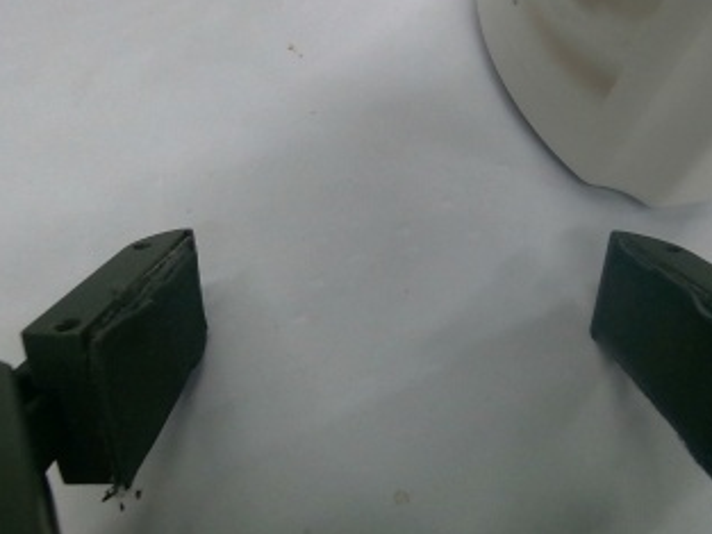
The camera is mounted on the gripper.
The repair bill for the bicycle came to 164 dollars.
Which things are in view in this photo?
Two dark gripper fingers, an off-white object, a pale surface
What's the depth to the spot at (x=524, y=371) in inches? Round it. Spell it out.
four inches
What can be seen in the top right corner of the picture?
Part of a smooth off-white object with a curved edge
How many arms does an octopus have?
Eight
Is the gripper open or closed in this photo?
The gripper is open.
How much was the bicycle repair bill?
164 dollars
